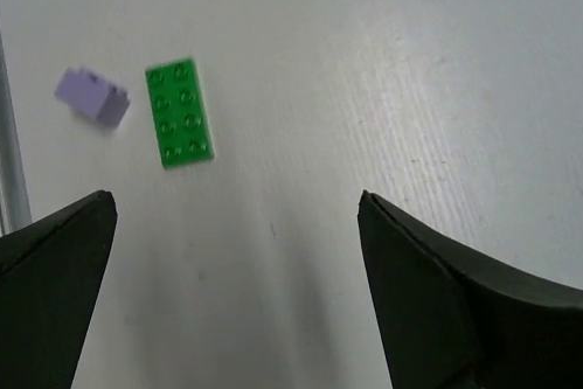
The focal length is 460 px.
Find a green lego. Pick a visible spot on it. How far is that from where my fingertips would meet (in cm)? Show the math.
Where the fingertips would meet: at (235, 203), depth ≈ 14.9 cm
Green lego: at (180, 123), depth ≈ 28.7 cm
Forward = object depth − fingertip depth = 28.7 − 14.9 = 13.8 cm
Right of the fingertips ≈ -4.0 cm
Down from the fingertips ≈ -3.5 cm
Total distance = √(forward² + right² + down²) = √(13.8² + (-4.0)² + (-3.5)²) = 14.8 cm
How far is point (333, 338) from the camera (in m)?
0.269
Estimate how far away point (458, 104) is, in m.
0.270
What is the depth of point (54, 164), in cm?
30.4
